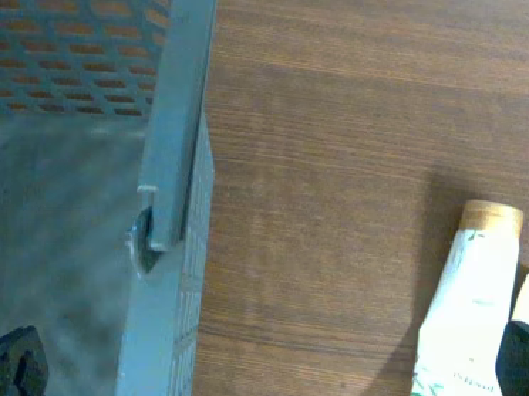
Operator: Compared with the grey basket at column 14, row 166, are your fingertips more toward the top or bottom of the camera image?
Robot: bottom
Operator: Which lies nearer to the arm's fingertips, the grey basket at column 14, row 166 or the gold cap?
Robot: gold cap
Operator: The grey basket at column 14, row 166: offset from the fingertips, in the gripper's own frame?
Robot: 23.6 cm left, 9.3 cm down and 31.1 cm forward
